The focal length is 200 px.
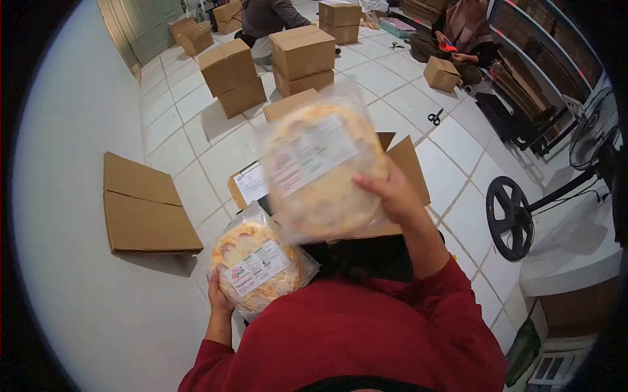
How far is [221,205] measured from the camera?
2.384ft

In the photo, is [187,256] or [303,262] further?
[187,256]

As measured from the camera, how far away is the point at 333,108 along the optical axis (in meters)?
0.27

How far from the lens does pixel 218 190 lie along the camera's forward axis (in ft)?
2.41

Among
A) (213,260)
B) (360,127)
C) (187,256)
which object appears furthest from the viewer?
(187,256)

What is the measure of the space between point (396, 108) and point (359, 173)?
2.735ft

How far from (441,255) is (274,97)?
99.1cm

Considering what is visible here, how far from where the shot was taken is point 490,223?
681 millimetres

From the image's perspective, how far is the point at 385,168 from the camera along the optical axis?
0.858ft

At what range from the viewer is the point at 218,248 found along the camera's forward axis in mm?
404

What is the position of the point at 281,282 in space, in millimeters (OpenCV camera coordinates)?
(-86, 186, 408)

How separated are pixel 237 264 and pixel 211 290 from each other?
0.308ft

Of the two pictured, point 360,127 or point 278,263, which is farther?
point 278,263

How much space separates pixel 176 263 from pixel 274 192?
0.57 metres

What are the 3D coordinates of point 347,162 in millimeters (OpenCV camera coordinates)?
(36, -48, 277)

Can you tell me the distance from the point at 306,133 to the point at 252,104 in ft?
2.49

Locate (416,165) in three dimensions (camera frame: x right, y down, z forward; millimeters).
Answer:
(261, -86, 503)

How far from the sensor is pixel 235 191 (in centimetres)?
73.4

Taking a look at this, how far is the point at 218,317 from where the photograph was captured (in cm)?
34.8

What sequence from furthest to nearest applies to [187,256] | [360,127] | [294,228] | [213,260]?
[187,256], [213,260], [294,228], [360,127]

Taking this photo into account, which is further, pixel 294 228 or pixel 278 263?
pixel 278 263

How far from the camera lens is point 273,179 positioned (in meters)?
0.34

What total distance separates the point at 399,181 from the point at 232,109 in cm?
87.8
